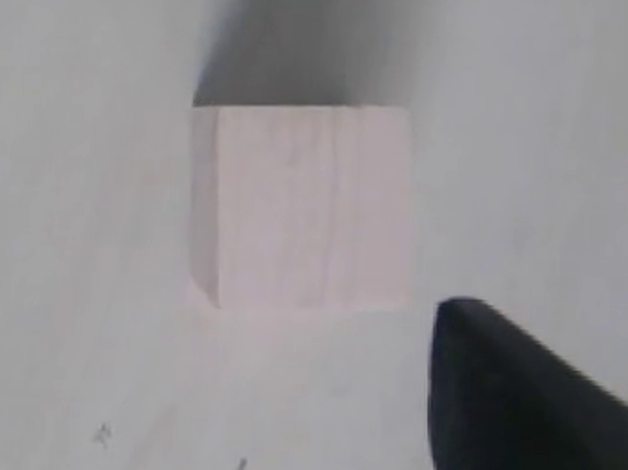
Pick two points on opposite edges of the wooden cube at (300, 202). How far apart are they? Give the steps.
Physical span ≈ 3.9 cm
Edges: (300, 107), (300, 308)
Apparent span = 308 - 107 = 201 px
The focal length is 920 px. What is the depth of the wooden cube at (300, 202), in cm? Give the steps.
Distance = focal length · physical span / apparent span = 920 · 3.9 / 201 = 17.9 cm
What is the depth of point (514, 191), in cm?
22.7
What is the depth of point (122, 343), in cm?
21.3
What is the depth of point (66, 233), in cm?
21.2
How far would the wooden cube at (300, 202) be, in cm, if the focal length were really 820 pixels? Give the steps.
Distance = focal length · physical span / apparent span = 820 · 3.9 / 201 = 15.9 cm
